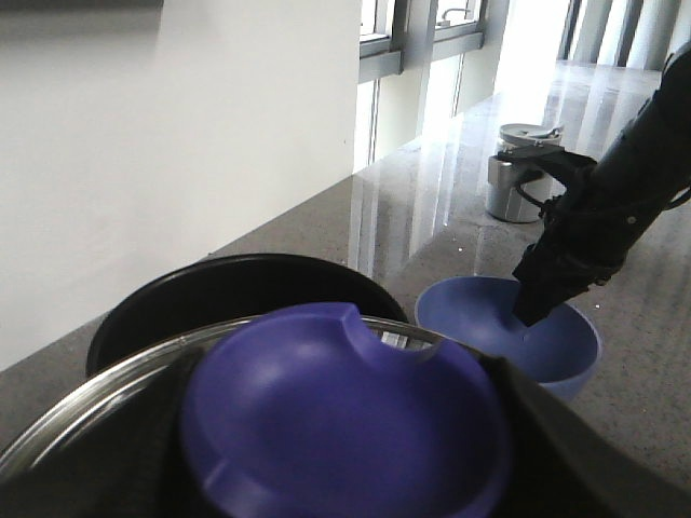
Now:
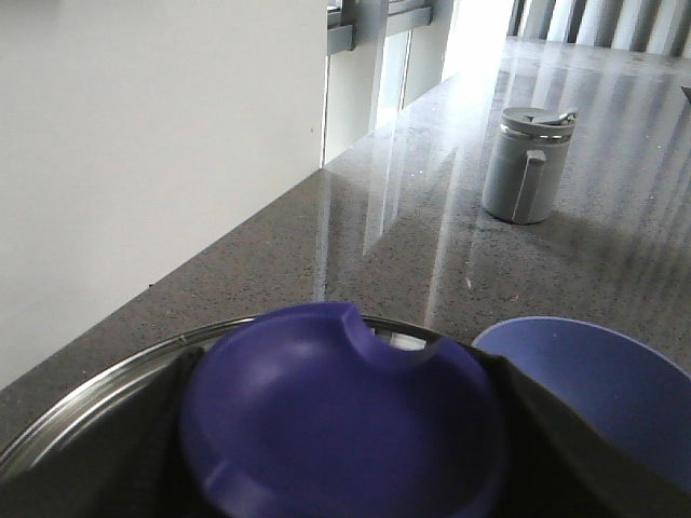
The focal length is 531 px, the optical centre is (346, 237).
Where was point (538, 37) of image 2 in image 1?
[588, 61]
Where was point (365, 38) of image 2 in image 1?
[411, 62]
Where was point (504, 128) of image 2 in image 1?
[501, 141]
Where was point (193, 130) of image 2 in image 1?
[246, 138]
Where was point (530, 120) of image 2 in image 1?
[524, 134]
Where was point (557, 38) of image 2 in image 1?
[607, 62]
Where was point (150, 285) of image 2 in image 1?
[209, 253]
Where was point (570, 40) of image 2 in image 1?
[620, 64]
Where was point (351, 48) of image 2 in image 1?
[399, 71]
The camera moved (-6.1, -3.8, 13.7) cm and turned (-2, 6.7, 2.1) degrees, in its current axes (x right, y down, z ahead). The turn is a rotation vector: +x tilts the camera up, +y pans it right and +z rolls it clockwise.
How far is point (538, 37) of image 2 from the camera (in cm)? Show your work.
In image 1: (588, 61)
Lens distortion: small
Corrected for the turn = (588, 61) rotated by (2, -6.7, -2.1) degrees = (512, 41)
Parallax in x = 512 - 538 = -26 px
Pixels from centre = 512 - 346 = 166 px
Depth = (focal length * move right - pixels from centre * move ahead) / parallax = (531 * (-6.1) - 166 * 13.7) / (-26) = (-3239.1 - 2274.2) / (-26) = -5513.3 / (-26) = 212.1 cm
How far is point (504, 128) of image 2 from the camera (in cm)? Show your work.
In image 1: (501, 141)
Lens distortion: small
Corrected for the turn = (501, 141) rotated by (2, -6.7, -2.1) degrees = (433, 120)
Parallax in x = 433 - 504 = -71 px
Pixels from centre = 433 - 346 = 87 px
Depth = (focal length * move right - pixels from centre * move ahead) / parallax = (531 * (-6.1) - 87 * 13.7) / (-71) = (-3239.1 - 1191.9) / (-71) = -4431 / (-71) = 62.4 cm
